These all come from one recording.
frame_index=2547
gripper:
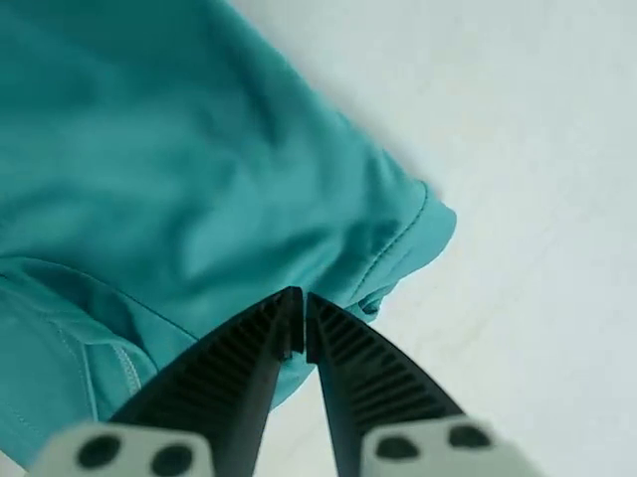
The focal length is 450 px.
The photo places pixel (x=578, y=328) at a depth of 237 millimetres.
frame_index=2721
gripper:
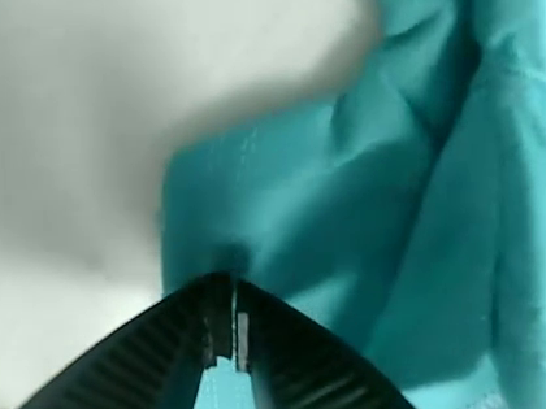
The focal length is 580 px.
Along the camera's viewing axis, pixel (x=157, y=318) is 110 millimetres out.
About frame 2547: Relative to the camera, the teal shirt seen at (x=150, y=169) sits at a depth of 177 millimetres.
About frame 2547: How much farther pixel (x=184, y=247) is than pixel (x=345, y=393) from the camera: 95 millimetres.
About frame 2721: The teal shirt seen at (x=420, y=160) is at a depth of 111 millimetres.
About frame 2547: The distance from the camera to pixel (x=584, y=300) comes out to 233 millimetres.
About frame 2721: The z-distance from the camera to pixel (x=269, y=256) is 118 millimetres.
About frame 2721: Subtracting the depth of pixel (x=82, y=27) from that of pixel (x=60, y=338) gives 27 millimetres.
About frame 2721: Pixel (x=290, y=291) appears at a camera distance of 121 millimetres.
